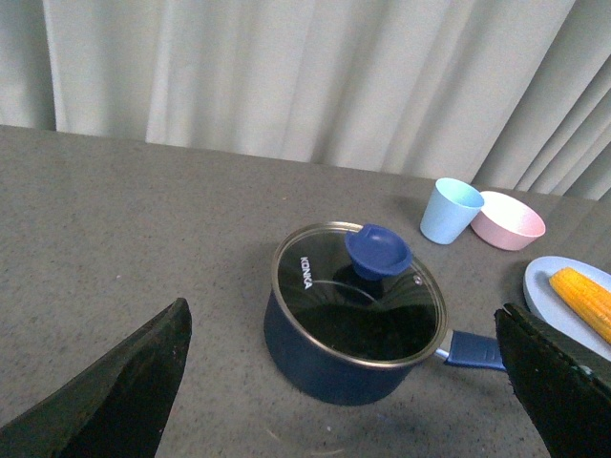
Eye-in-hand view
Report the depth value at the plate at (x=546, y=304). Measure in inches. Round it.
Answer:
about 20in
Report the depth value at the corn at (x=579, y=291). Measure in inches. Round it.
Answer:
about 20in
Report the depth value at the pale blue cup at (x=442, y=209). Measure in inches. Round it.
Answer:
about 22in
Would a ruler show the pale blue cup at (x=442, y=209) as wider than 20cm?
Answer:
nope
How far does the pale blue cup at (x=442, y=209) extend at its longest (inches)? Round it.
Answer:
about 4in
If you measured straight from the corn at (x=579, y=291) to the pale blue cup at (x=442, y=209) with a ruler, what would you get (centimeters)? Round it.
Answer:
about 21cm
